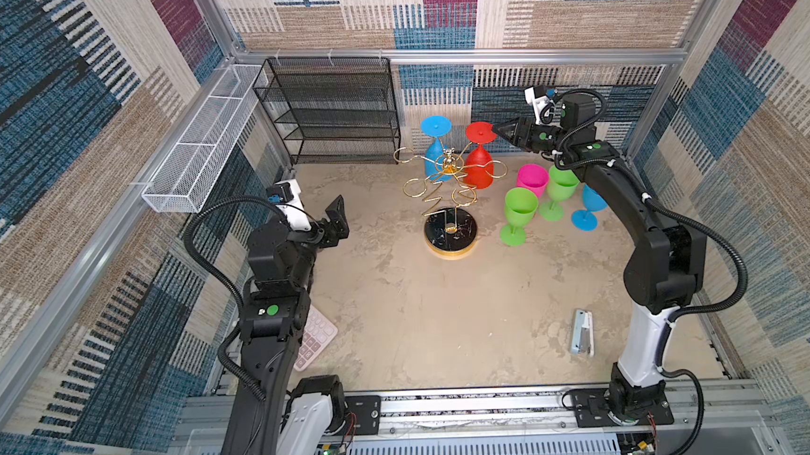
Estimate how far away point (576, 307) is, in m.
0.891
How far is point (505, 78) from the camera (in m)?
1.050
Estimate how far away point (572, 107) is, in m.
0.696
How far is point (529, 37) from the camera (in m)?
0.945
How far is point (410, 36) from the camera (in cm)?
93.5
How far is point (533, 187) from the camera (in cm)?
92.8
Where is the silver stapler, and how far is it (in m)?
(583, 323), 0.846 m
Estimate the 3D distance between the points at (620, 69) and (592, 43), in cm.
13.5
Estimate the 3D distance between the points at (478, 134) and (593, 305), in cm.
51.8
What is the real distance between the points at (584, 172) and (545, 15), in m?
0.465
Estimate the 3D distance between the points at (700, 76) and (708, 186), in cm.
28.5
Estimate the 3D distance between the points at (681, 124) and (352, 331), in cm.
104.0
